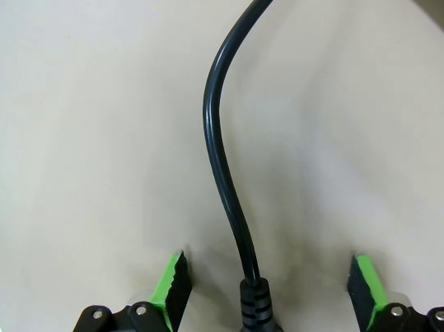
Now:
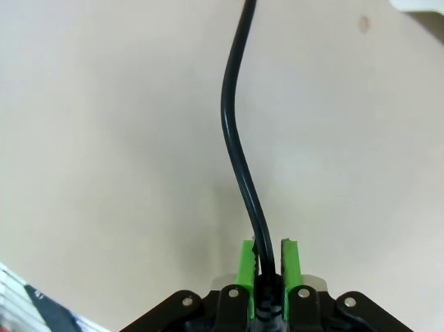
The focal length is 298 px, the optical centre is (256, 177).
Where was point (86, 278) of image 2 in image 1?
out of view
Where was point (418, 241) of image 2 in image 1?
out of view
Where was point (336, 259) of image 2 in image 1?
out of view
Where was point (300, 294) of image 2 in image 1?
on the gripper
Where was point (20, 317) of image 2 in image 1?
out of view
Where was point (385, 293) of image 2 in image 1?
out of view
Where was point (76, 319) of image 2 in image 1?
out of view
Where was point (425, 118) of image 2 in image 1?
out of view
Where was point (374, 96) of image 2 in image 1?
out of view
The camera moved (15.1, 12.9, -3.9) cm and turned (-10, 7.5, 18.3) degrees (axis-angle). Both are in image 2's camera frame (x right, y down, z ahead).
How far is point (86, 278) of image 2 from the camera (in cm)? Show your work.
In image 1: out of view, so can't triangulate
Estimated depth ≈ 22.8 cm
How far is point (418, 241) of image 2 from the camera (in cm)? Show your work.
In image 1: out of view, so can't triangulate
Estimated depth ≈ 25.6 cm
